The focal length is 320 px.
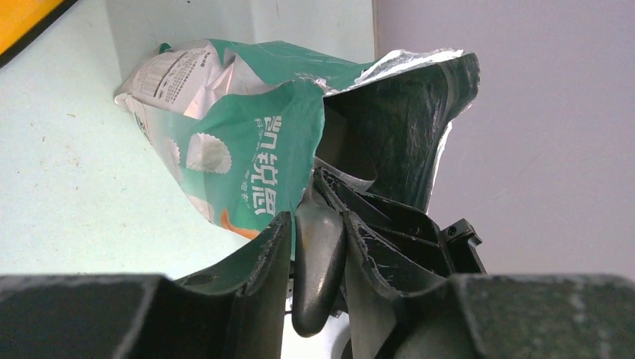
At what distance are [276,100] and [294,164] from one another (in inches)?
1.55

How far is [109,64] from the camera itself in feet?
1.265

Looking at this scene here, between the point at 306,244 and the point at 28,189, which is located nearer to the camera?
the point at 306,244

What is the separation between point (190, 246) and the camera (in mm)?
482

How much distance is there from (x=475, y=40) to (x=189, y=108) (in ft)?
1.908

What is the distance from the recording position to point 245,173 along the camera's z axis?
0.665 ft

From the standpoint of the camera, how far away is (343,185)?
0.587ft

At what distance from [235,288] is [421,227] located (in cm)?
14.9

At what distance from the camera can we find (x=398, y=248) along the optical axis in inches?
7.05

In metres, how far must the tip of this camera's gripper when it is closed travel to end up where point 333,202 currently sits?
0.013

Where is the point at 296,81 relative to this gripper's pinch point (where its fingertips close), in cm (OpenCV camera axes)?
(-1.0, -7.0, 1.5)

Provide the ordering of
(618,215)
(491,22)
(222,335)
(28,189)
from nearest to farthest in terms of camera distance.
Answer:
(222,335) < (28,189) < (618,215) < (491,22)

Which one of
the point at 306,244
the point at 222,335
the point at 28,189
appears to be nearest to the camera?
the point at 222,335

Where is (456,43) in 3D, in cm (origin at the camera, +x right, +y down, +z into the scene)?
(27.4, -27.5, 64.2)

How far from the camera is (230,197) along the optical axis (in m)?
0.220

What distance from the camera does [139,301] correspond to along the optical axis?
1.29 inches

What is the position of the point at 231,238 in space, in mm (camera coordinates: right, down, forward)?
(-145, 95, 525)

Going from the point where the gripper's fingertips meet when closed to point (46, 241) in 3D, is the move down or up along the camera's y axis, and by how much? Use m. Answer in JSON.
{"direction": "down", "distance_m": 0.051}

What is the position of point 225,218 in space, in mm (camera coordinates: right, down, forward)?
(-67, 27, 231)

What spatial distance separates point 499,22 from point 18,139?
2.397ft

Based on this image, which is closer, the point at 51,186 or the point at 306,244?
the point at 306,244

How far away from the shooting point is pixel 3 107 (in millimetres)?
329

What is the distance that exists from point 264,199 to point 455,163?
600mm

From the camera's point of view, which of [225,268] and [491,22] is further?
[491,22]

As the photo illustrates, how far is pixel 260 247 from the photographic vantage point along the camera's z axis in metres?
0.100

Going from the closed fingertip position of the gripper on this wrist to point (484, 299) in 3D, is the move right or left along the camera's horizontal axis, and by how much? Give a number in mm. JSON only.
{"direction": "right", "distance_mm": 18}

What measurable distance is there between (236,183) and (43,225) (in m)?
0.303
